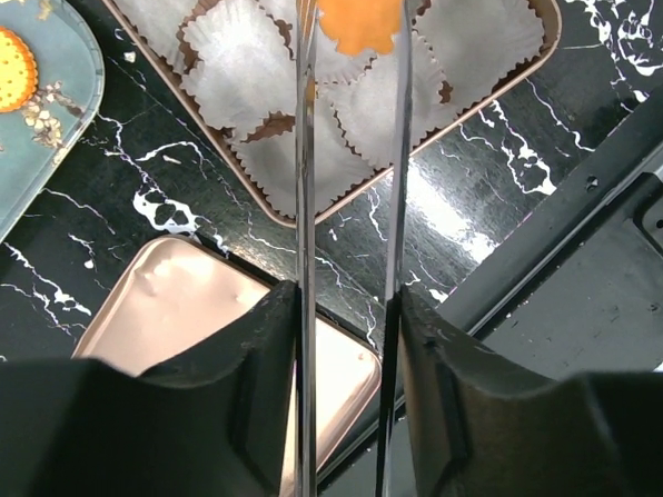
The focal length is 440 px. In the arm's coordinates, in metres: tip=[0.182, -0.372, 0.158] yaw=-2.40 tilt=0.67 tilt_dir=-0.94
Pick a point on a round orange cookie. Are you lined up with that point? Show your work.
Round orange cookie: at (17, 63)
Spot straight below the gripper: (335, 220)
Error right in the image ≈ -0.179 m
Error up in the image ≈ 0.093 m
Image right, in the arm's axes = (cos(yaw), sin(yaw)) = (cos(-2.40), sin(-2.40)) = (-0.737, -0.675)
Image up, in the arm's axes = (-sin(yaw), cos(yaw)) = (0.675, -0.737)
Move = error right × image right + error up × image up = -0.179 × (-0.737, -0.675) + 0.093 × (0.675, -0.737) = (0.195, 0.052) m
New position = tip + move = (0.182, -0.372) + (0.195, 0.052) = (0.377, -0.320) m
Distance to move = √(0.195² + 0.052²) = 0.202 m
Lined up (within 0.02 m)? 0.202 ≥ 0.02, so no
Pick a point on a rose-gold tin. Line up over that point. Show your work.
Rose-gold tin: at (178, 294)
Spot straight below the gripper: (335, 220)
Error right in the image ≈ -0.105 m
Error up in the image ≈ -0.049 m
Image right, in the arm's axes = (cos(yaw), sin(yaw)) = (cos(-2.40), sin(-2.40)) = (-0.737, -0.675)
Image up, in the arm's axes = (-sin(yaw), cos(yaw)) = (0.675, -0.737)
Move = error right × image right + error up × image up = -0.105 × (-0.737, -0.675) + (-0.049) × (0.675, -0.737) = (0.044, 0.107) m
New position = tip + move = (0.182, -0.372) + (0.044, 0.107) = (0.226, -0.265) m
Distance to move = √(0.044² + 0.107²) = 0.116 m
Lined up already (within 0.02 m)? 0.116 ≥ 0.02, so no
